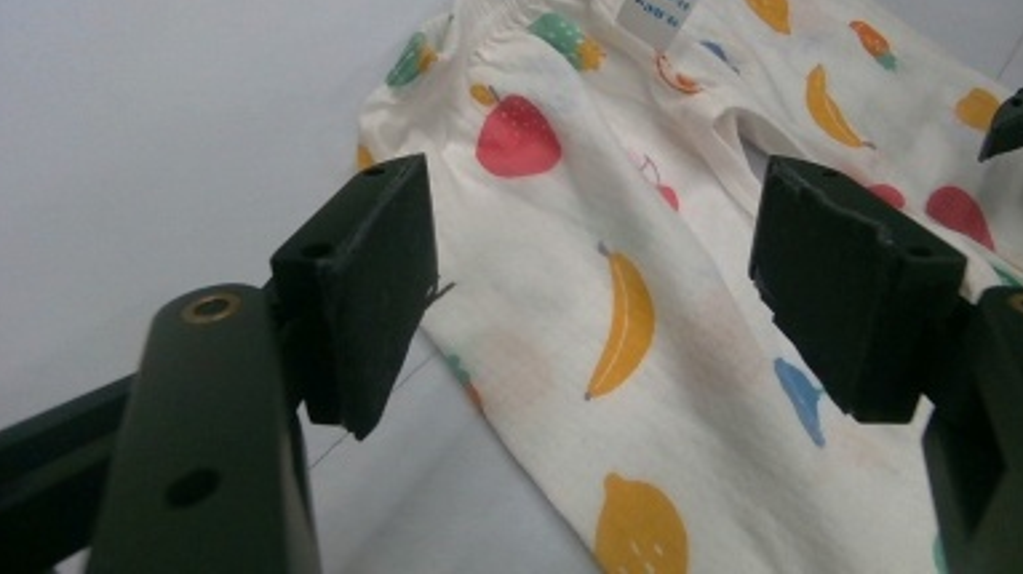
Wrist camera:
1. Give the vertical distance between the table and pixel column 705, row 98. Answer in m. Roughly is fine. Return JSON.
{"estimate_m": 0.02}
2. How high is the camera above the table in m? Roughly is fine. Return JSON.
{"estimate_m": 0.16}
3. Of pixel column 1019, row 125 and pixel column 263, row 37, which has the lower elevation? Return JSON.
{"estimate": "pixel column 263, row 37"}
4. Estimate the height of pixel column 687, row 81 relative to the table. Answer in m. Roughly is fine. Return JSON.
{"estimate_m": 0.02}
